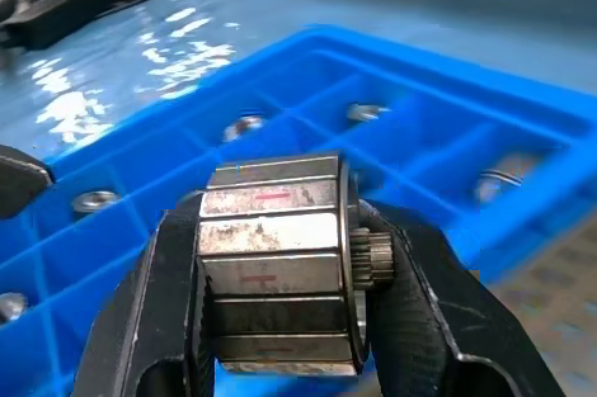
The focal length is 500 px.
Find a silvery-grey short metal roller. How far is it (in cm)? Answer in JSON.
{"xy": [288, 258], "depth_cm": 7.3}
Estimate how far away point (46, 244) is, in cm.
26.2
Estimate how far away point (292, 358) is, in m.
0.08
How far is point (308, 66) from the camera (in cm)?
33.8
